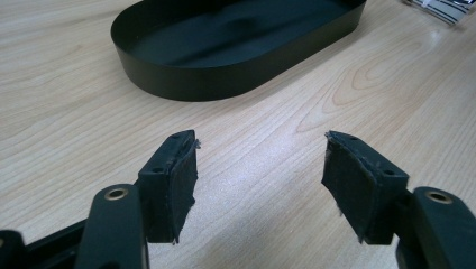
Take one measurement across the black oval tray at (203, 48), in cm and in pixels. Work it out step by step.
Real size ≈ 18.2 cm
Edge pixels: (117, 50), (319, 50)
Size in the image = 319 - 117 = 202 px
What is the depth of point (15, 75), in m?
0.210
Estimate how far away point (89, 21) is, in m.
0.283
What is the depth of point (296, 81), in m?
0.211
